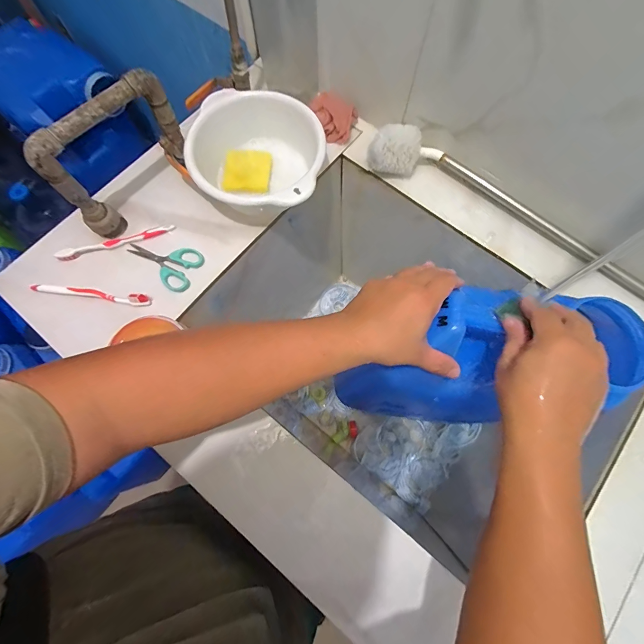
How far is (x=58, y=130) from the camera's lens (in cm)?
39.4

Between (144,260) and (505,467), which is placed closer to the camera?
(505,467)

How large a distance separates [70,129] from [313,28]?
39.5cm

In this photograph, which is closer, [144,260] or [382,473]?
[144,260]

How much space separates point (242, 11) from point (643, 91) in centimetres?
62.0

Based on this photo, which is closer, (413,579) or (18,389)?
(18,389)

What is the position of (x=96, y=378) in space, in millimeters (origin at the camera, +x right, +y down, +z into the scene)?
(-161, 41, 243)

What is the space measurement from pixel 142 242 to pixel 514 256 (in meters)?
0.584

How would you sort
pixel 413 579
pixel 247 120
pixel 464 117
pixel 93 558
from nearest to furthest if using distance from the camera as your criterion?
pixel 93 558
pixel 413 579
pixel 464 117
pixel 247 120

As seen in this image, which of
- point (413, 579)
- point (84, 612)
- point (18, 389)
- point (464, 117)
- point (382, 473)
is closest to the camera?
point (18, 389)

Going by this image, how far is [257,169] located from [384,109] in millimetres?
236

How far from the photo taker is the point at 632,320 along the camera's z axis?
406 mm

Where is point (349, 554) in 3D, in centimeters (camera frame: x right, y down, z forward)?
(3.3, 28.0, 40.7)

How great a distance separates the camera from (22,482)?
0.200m

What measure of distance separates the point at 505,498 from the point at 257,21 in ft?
2.683

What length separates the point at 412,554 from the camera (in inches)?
15.89

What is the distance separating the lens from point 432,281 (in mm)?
368

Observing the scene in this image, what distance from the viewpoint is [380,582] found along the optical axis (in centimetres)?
39.6

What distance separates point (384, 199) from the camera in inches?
24.19

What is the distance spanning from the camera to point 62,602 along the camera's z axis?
0.840ft

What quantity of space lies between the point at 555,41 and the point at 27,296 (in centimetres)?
76.2

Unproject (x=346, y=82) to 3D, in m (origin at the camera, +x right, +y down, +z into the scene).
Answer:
(0.042, -0.407, 0.576)

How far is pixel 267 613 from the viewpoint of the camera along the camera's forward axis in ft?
1.193
